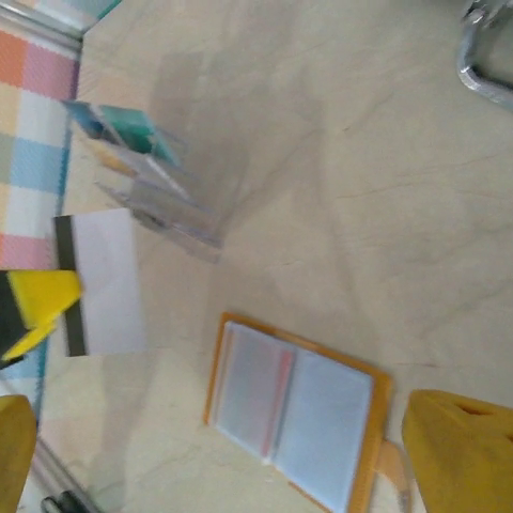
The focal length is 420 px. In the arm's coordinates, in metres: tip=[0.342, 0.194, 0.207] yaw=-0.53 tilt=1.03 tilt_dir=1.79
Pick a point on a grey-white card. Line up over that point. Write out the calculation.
Grey-white card: pixel (104, 280)
Spot straight below the gripper: (497, 374)
Gap right in the picture ≈ -0.154 m
Gap up in the picture ≈ 0.057 m
Picture right, in the arm's axes = (cos(yaw), sin(yaw)) = (cos(-0.53), sin(-0.53)) = (0.863, -0.506)
Picture up, in the arm's axes = (-sin(yaw), cos(yaw)) = (0.506, 0.863)
Move = gap right × picture right + gap up × picture up = -0.154 × (0.863, -0.506) + 0.057 × (0.506, 0.863) = (-0.104, 0.127) m
Goal = tip + move = (0.342, 0.194) + (-0.104, 0.127) = (0.238, 0.321) m
Length of the move = √((-0.104)² + 0.127²) = 0.164 m
Lined up before the move (within 0.02 m)? 0.164 ≥ 0.02, so no
